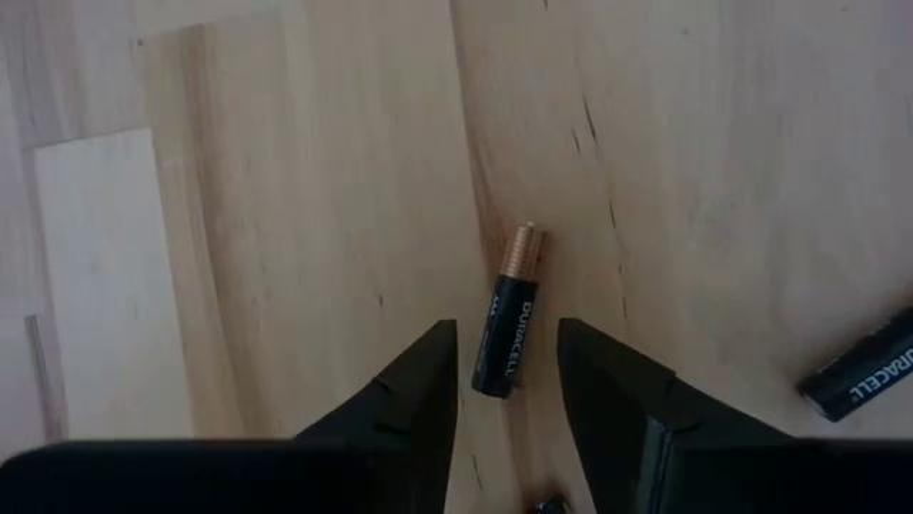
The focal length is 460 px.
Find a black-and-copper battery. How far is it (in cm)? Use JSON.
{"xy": [515, 287], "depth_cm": 11.6}
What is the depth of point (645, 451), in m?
0.065
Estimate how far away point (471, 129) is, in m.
0.121
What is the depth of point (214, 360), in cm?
13.6
